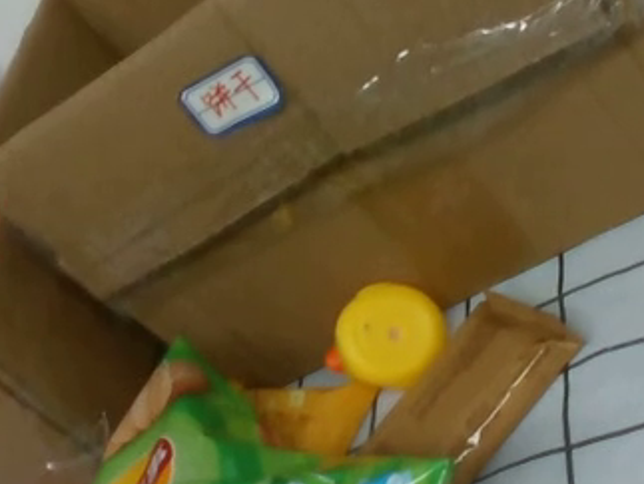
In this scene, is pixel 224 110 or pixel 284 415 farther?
pixel 284 415

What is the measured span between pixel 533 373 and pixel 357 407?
0.310ft

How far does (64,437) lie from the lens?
1.769ft

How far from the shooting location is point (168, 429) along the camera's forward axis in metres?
0.476

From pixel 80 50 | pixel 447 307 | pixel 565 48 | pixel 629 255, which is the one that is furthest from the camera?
pixel 80 50

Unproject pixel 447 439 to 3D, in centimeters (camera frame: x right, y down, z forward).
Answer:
(4.9, 7.7, 47.1)

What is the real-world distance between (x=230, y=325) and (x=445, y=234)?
113 millimetres

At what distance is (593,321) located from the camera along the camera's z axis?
48.3 cm

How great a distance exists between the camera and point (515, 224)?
1.668 ft

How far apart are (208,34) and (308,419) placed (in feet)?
0.593

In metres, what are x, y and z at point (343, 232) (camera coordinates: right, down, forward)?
(0.009, -0.004, 0.510)

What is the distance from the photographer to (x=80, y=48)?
0.622 m

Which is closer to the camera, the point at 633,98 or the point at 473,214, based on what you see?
the point at 633,98

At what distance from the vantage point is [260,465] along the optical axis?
45.8cm

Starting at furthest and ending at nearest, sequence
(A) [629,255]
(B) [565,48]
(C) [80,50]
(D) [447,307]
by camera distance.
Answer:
(C) [80,50], (D) [447,307], (A) [629,255], (B) [565,48]

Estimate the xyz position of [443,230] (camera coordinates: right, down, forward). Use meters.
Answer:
(0.051, -0.005, 0.510)

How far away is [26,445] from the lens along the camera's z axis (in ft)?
1.779

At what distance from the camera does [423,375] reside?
506mm

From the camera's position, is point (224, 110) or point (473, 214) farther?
point (473, 214)

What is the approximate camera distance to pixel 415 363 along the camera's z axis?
51.7 cm

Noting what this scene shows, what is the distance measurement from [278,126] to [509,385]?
13.6 centimetres

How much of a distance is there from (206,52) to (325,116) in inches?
2.01

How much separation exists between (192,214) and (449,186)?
4.20 inches
